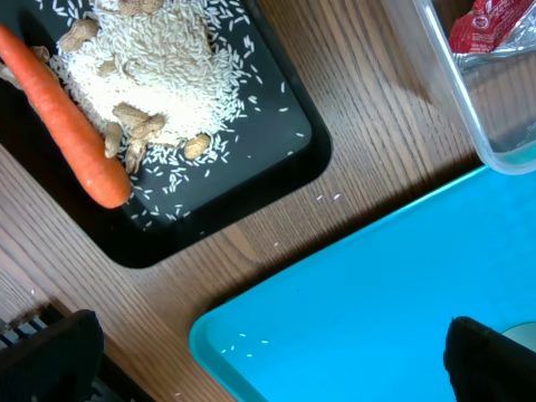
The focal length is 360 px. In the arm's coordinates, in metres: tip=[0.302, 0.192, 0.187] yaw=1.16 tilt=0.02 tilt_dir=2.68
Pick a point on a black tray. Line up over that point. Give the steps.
Black tray: pixel (277, 160)
Spot straight below the gripper: (274, 136)
Error right in the picture ≈ 0.002 m
Error up in the picture ≈ -0.019 m
Picture right, in the arm's axes = (cos(yaw), sin(yaw)) = (cos(1.16), sin(1.16)) = (0.399, 0.917)
Picture up, in the arm's axes = (-sin(yaw), cos(yaw)) = (-0.917, 0.399)
Move = error right × picture right + error up × picture up = 0.002 × (0.399, 0.917) + (-0.019) × (-0.917, 0.399) = (0.018, -0.006) m
Goal = tip + move = (0.302, 0.192) + (0.018, -0.006) = (0.320, 0.186) m
Length of the move = √(0.018² + (-0.006)²) = 0.019 m
Lined up to begin with (within 0.02 m)? 0.019 < 0.02, so yes
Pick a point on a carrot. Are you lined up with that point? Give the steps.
Carrot: pixel (101, 174)
Spot straight below the gripper: (274, 136)
Error right in the picture ≈ -0.123 m
Error up in the picture ≈ -0.022 m
Picture right, in the arm's axes = (cos(yaw), sin(yaw)) = (cos(1.16), sin(1.16)) = (0.399, 0.917)
Picture up, in the arm's axes = (-sin(yaw), cos(yaw)) = (-0.917, 0.399)
Move = error right × picture right + error up × picture up = -0.123 × (0.399, 0.917) + (-0.022) × (-0.917, 0.399) = (-0.029, -0.122) m
Goal = tip + move = (0.302, 0.192) + (-0.029, -0.122) = (0.273, 0.070) m
Length of the move = √((-0.029)² + (-0.122)²) = 0.125 m
Lined up (within 0.02 m)? 0.125 ≥ 0.02, so no
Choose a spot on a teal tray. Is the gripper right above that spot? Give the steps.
Teal tray: pixel (503, 251)
Spot straight below the gripper: (274, 136)
Error right in the picture ≈ 0.198 m
Error up in the picture ≈ -0.100 m
Picture right, in the arm's axes = (cos(yaw), sin(yaw)) = (cos(1.16), sin(1.16)) = (0.399, 0.917)
Picture up, in the arm's axes = (-sin(yaw), cos(yaw)) = (-0.917, 0.399)
Move = error right × picture right + error up × picture up = 0.198 × (0.399, 0.917) + (-0.100) × (-0.917, 0.399) = (0.171, 0.142) m
Goal = tip + move = (0.302, 0.192) + (0.171, 0.142) = (0.473, 0.334) m
Length of the move = √(0.171² + 0.142²) = 0.222 m
Lined up (within 0.02 m)? 0.222 ≥ 0.02, so no
